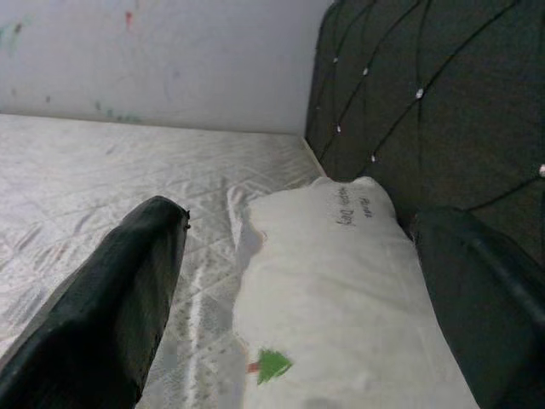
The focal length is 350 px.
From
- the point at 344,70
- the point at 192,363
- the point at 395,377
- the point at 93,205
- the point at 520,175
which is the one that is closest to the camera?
the point at 395,377

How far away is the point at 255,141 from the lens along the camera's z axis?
4.378ft

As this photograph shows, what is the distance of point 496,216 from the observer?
442 mm

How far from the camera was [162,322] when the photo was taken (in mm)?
86

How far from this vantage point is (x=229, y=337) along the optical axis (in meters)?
0.55

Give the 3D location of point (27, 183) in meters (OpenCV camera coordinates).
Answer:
(-0.633, -0.045, 0.884)

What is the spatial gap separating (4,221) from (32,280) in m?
0.23

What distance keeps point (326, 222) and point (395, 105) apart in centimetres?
31.3

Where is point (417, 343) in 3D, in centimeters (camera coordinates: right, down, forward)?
(15.3, 15.2, 37.0)

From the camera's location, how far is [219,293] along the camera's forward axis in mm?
632

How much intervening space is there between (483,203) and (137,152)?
100.5cm

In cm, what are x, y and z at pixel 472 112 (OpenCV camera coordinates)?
(28.1, -12.6, 49.4)

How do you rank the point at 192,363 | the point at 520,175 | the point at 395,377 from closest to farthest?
1. the point at 395,377
2. the point at 520,175
3. the point at 192,363

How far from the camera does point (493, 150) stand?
1.484ft

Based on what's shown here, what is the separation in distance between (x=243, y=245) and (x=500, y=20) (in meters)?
0.51

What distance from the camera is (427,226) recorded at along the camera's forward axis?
0.306ft

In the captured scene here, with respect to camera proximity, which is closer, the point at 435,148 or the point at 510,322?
the point at 510,322

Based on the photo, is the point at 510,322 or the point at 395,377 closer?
the point at 510,322

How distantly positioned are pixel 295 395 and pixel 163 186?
72.6cm

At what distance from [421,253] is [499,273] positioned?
0.03 m

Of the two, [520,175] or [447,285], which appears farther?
[520,175]

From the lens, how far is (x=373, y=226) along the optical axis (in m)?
0.57

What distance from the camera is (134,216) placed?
0.08 m
